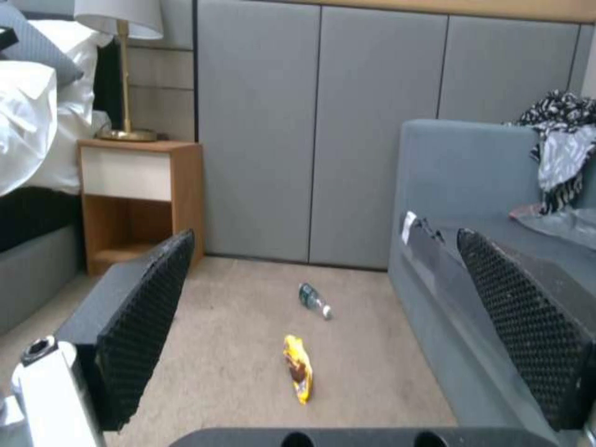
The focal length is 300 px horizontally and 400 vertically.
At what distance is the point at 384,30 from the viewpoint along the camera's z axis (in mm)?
1278

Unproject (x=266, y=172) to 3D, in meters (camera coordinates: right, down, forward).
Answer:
(-0.157, -0.183, 1.433)

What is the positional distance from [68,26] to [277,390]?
1321mm

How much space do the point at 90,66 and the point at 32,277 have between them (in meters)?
0.662

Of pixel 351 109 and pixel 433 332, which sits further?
pixel 351 109

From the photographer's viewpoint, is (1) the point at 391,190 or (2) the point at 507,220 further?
(1) the point at 391,190

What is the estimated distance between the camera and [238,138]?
140.5cm

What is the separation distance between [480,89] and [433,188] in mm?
409

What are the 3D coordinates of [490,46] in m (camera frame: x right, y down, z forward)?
(0.827, -0.575, 1.280)

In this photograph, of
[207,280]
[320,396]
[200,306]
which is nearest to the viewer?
[320,396]

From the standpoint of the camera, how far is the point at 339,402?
0.725 meters

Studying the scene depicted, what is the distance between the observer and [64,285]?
3.562ft

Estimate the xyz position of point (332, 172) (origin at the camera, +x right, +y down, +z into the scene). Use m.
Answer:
(0.158, -0.182, 1.415)

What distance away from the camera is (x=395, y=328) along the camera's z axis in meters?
1.038

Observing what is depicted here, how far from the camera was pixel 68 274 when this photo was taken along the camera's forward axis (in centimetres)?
110.2

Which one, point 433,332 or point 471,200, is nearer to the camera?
point 433,332

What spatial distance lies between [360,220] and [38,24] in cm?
145.0

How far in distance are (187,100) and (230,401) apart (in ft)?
3.439

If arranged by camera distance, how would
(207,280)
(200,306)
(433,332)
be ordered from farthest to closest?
(207,280) → (200,306) → (433,332)

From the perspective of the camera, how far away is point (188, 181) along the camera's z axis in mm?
1275

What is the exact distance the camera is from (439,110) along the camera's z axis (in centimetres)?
134.0

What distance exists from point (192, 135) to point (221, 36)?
35.6 centimetres

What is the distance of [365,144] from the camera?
138.1 centimetres
